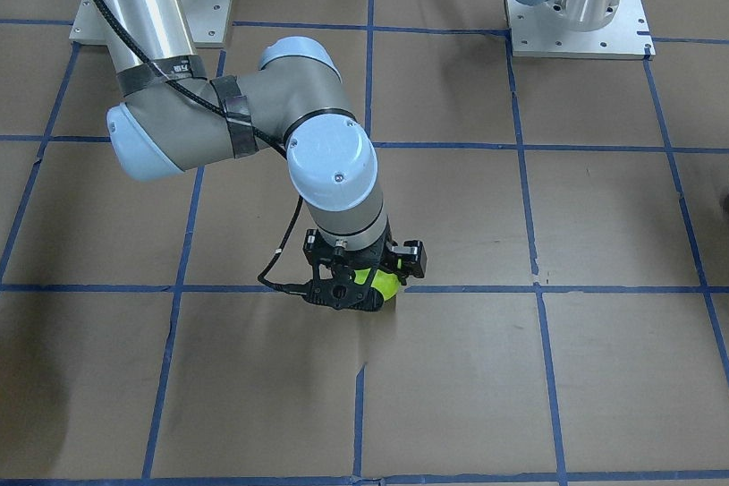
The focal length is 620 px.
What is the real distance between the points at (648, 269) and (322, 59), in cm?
56.2
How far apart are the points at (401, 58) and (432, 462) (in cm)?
63.9
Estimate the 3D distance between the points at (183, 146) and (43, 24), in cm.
68.7
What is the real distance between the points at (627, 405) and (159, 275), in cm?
64.2
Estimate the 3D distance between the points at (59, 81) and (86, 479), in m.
0.614
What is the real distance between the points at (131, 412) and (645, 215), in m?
0.751
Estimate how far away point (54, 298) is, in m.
0.830
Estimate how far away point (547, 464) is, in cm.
75.4
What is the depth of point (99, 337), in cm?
80.4
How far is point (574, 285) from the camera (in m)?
0.870
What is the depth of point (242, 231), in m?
0.893
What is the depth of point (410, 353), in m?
0.813
